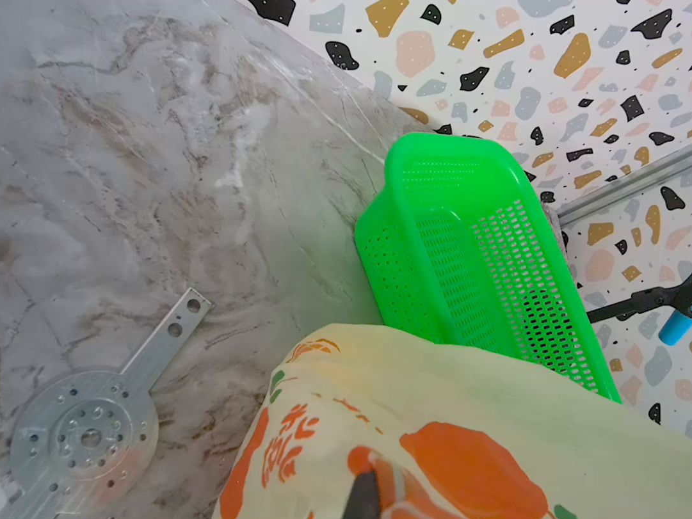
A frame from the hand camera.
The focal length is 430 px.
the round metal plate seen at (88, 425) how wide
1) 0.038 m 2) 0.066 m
2)

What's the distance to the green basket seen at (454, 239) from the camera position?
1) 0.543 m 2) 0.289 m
1)

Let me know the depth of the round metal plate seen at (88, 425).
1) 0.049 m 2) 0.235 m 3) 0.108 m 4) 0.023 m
2)

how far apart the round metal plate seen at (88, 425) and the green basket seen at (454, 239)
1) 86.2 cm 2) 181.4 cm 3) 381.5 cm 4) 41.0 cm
4)

